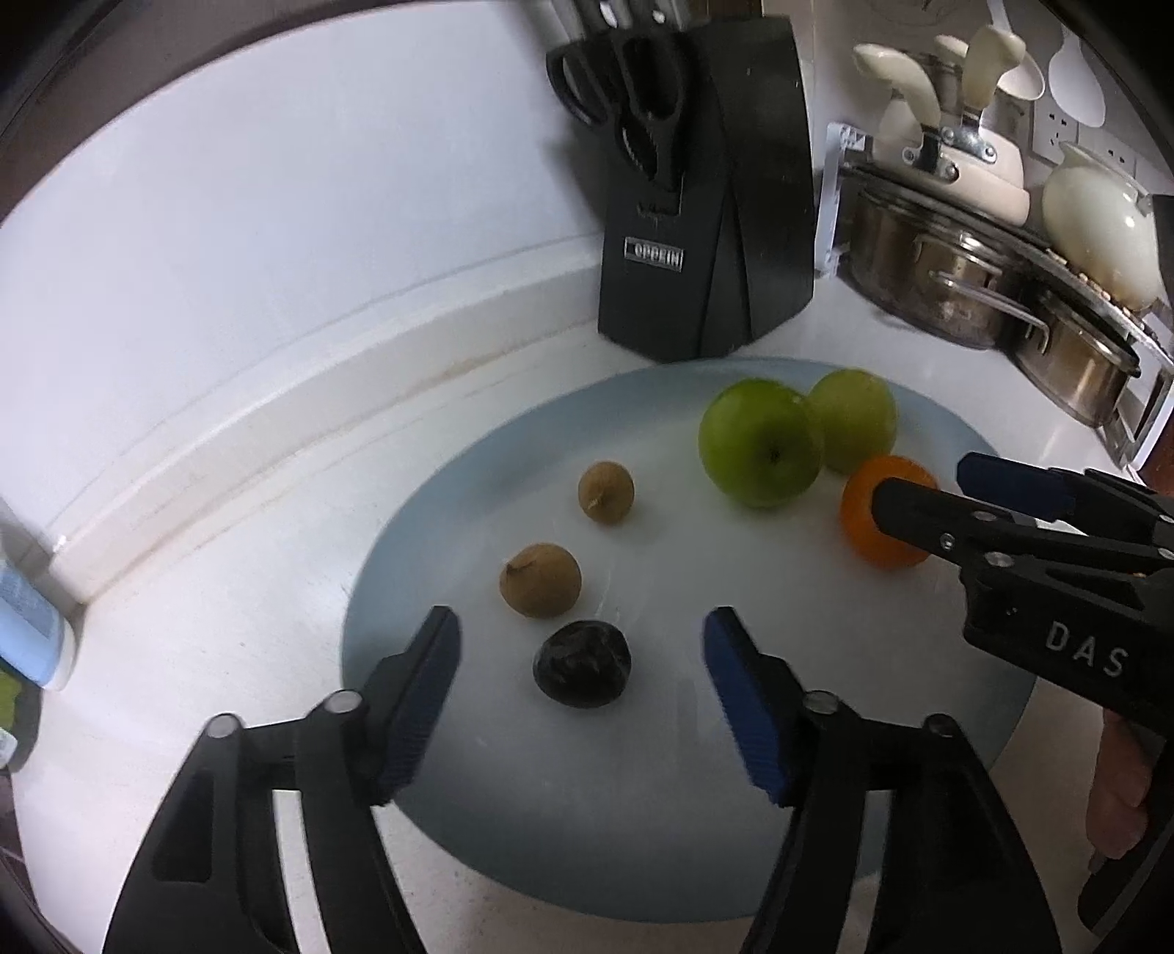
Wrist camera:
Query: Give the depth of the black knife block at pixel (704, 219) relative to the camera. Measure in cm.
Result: 19.4 centimetres.
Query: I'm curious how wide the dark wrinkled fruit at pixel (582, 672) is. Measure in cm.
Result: 2.8 centimetres.
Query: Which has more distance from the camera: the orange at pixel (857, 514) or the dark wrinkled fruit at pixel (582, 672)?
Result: The orange.
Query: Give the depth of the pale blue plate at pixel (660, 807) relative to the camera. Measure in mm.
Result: 107 millimetres.
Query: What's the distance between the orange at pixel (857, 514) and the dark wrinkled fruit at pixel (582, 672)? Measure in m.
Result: 0.116 metres.
